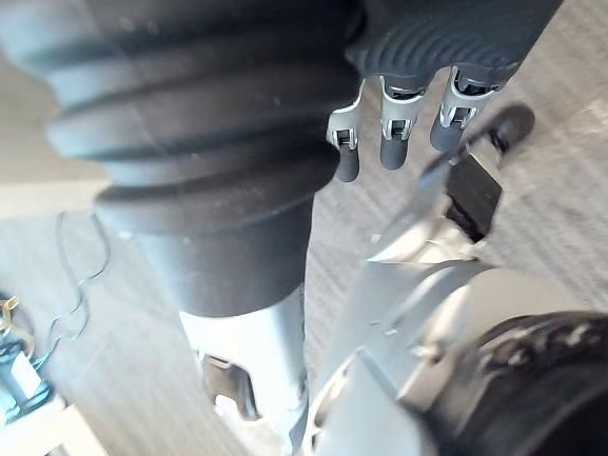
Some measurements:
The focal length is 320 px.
What's the range from the camera to the spot at <157, 361> in inches? Return JSON. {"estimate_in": 35.3}
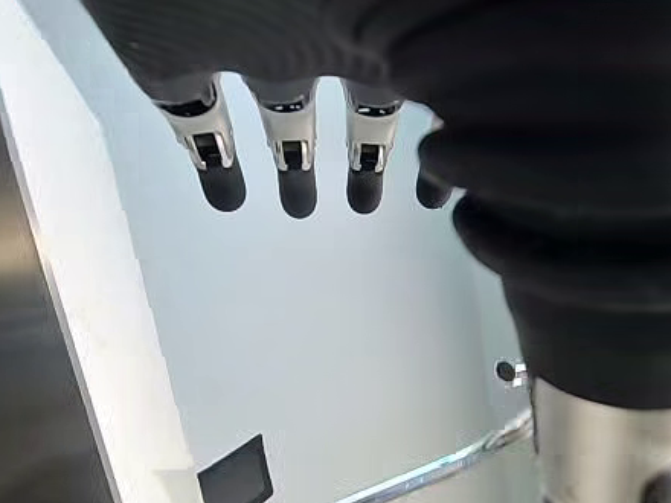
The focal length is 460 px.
What's the range from the camera to the spot at <569, 270> in inches? Return JSON. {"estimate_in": 2.3}
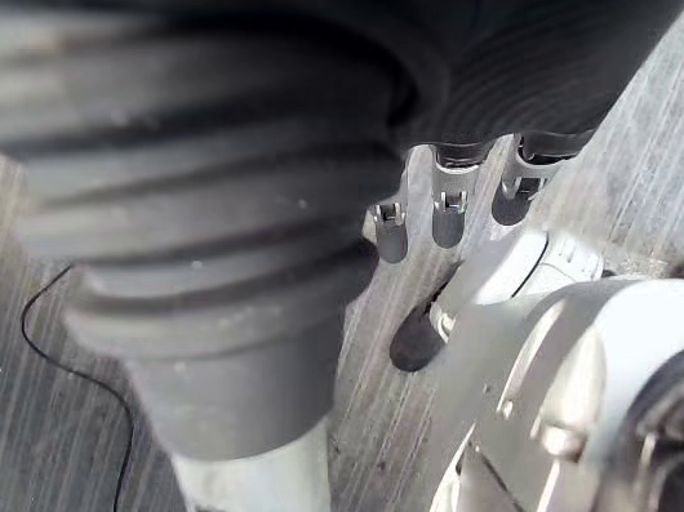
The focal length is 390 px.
What's the range from the camera to the spot at <22, 285> in inches? Return JSON. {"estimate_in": 27.4}
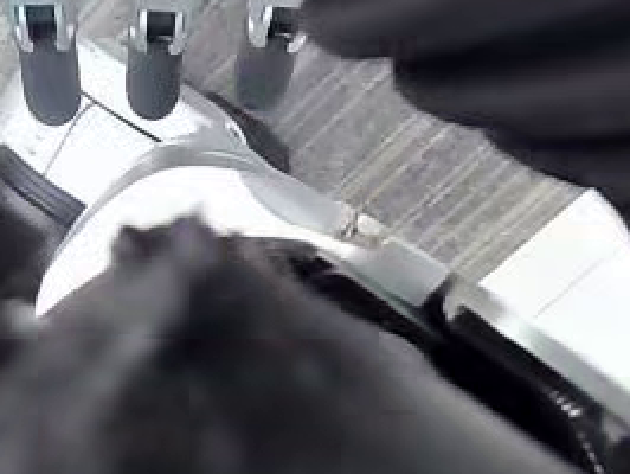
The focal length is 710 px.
What's the range from the camera to the spot at <571, 292> in inches? Return JSON. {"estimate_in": 24.9}
